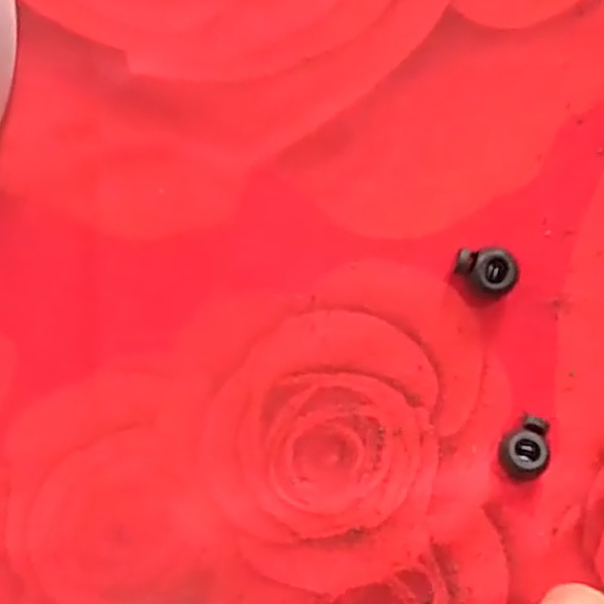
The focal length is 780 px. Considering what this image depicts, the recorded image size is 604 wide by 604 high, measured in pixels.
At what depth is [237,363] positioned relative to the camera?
242 mm

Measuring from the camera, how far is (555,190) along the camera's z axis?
0.244m

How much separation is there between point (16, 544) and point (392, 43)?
0.617 feet

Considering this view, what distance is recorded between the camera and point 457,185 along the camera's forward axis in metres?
0.244

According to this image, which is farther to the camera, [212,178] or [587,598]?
[212,178]

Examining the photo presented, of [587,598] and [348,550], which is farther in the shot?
[348,550]

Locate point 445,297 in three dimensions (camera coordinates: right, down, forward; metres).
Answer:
(0.045, -0.002, 0.244)

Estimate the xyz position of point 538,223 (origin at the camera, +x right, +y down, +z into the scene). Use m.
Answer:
(0.075, -0.025, 0.244)

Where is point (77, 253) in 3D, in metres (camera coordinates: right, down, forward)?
(-0.066, -0.014, 0.240)

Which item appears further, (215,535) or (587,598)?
(215,535)

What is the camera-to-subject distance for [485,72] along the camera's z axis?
0.802ft

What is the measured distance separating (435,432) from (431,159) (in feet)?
0.280

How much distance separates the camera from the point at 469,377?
24.4 centimetres

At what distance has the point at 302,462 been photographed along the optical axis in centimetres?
24.2

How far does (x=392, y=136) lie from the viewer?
24.3 cm

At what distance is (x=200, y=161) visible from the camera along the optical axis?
0.792 ft

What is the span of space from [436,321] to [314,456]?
0.186 ft

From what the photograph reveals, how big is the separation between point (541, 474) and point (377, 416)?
2.15 inches

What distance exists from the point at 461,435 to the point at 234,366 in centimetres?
7.4

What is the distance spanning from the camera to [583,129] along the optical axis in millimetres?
242

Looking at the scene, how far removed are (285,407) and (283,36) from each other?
0.370 ft
